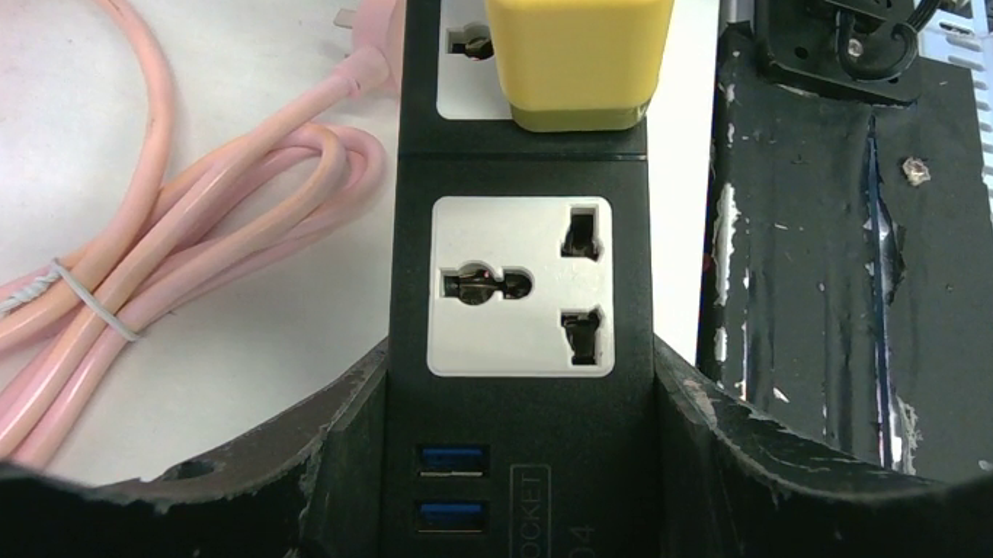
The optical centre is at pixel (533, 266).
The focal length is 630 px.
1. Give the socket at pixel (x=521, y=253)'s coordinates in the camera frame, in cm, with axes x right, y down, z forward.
[-0.2, -0.2, 11.7]
